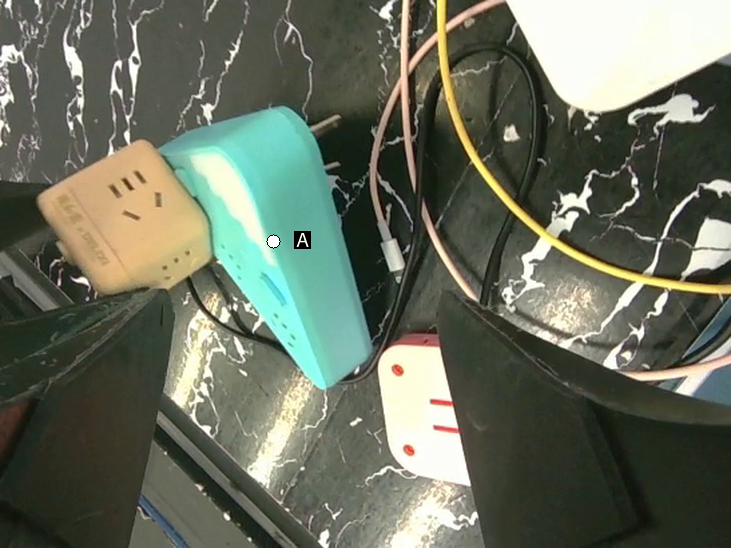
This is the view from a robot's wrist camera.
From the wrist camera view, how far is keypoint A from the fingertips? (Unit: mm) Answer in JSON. {"value_mm": 50}
